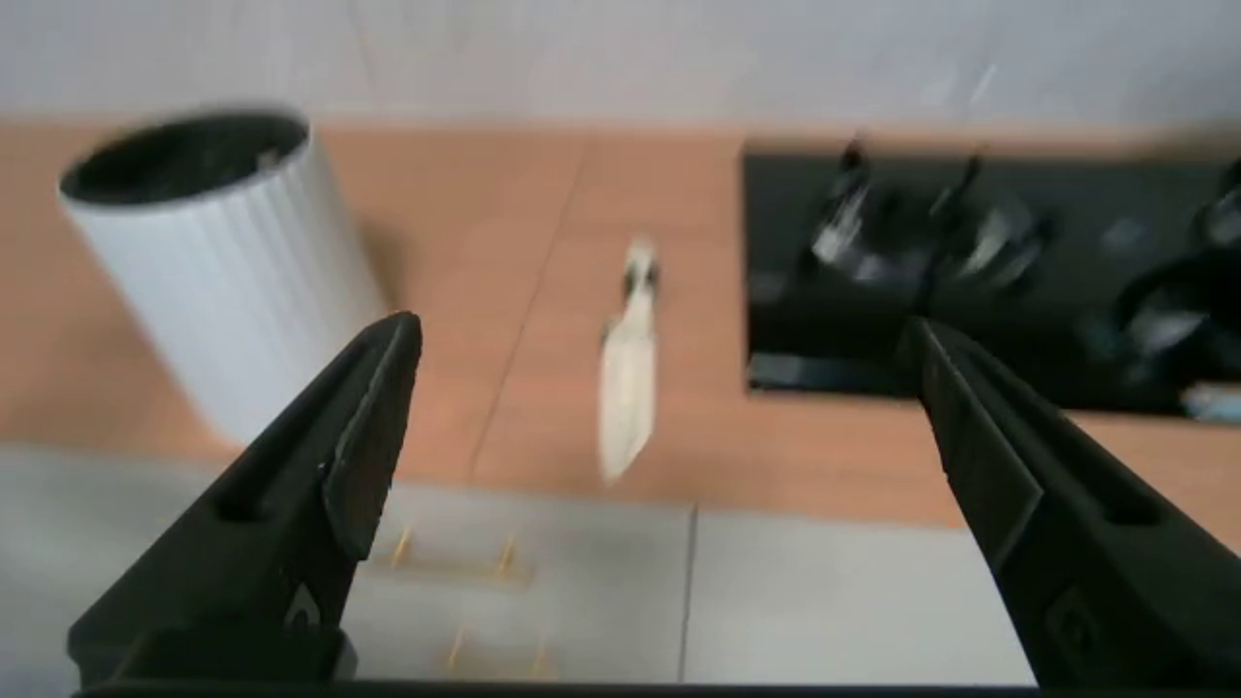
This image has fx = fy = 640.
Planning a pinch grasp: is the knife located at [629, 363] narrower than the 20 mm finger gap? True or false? false
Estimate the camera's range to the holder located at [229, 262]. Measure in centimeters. 37.9 cm or so.
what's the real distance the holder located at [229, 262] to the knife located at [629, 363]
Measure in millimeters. It comes to 285 mm.
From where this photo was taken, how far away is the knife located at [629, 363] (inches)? 20.3 in or so.
